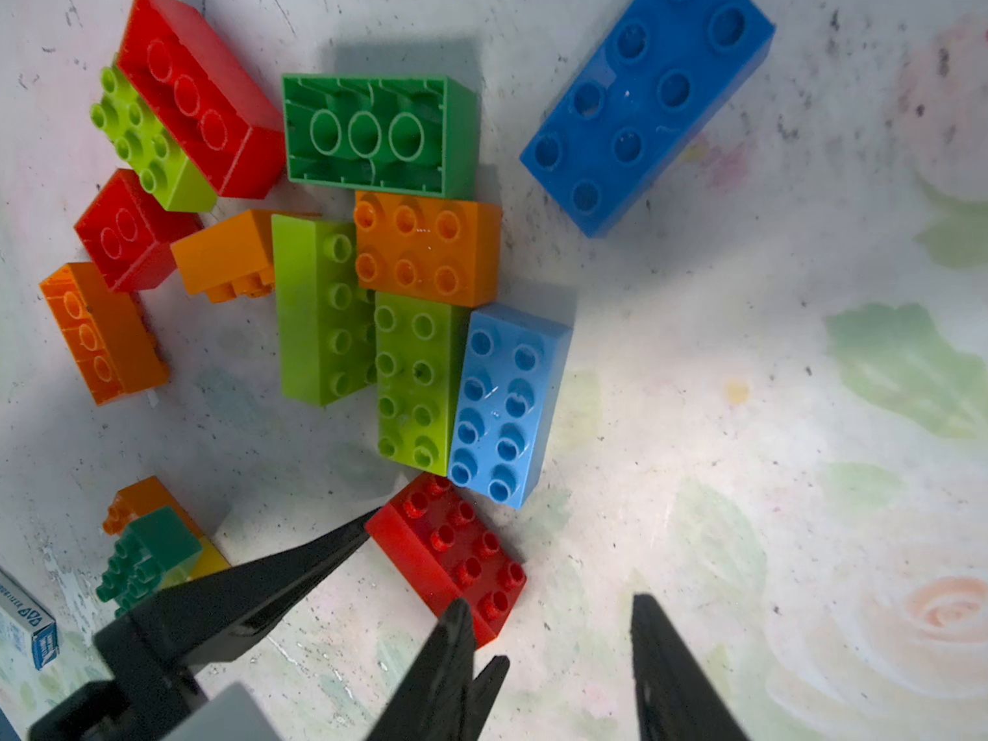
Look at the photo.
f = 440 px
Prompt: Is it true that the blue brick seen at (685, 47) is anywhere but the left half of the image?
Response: yes

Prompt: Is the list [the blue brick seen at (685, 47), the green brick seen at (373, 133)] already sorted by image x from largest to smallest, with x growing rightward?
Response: yes

